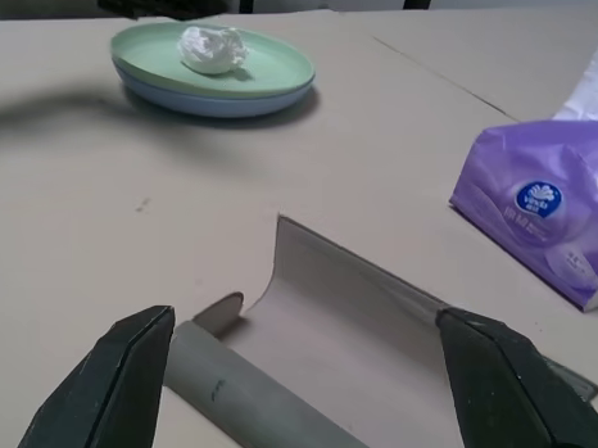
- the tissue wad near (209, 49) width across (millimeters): 42
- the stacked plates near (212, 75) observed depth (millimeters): 474
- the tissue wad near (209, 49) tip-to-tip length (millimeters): 60
